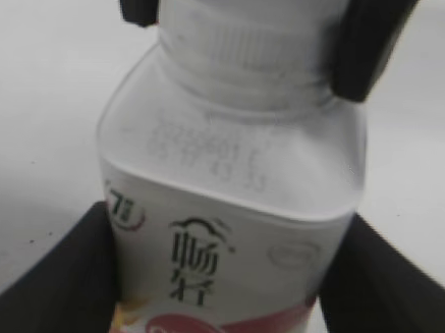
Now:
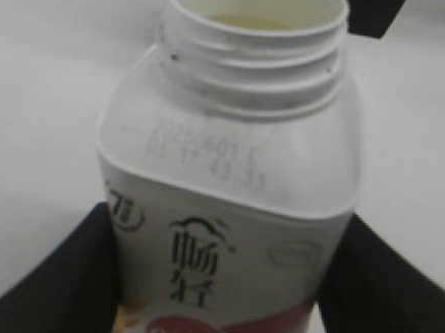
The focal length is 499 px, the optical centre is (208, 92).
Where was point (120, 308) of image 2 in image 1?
on the gripper
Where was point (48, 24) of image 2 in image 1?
[79, 8]
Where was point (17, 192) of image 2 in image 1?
[74, 152]
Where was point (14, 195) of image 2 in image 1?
[71, 154]
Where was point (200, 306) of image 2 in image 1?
moved
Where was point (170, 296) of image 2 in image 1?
moved
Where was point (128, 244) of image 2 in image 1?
on the gripper
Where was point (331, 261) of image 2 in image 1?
on the gripper
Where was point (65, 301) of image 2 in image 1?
on the gripper
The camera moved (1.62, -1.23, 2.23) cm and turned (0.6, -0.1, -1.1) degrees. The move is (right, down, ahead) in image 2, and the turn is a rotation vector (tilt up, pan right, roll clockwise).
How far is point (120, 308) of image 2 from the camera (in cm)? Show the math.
Match in image 1: it moves with the camera, so can't triangulate
Depth by eye ~ 11.0 cm
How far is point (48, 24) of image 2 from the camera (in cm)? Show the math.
Match in image 1: (79, 8)
Lens distortion: small
Corrected for the turn = (79, 8) rotated by (-0.6, 0.1, 1.1) degrees = (82, 11)
Shift in x = 82 - 48 = 34 px
Pixels from centre = 82 - 208 = -126 px
Depth = (focal length * move right - pixels from centre * move ahead) / shift = (499 * 1.62 - (-126) * 2.23) / 34 = (808.38 - (-280.98)) / 34 = 1089.36 / 34 = 32.0 cm
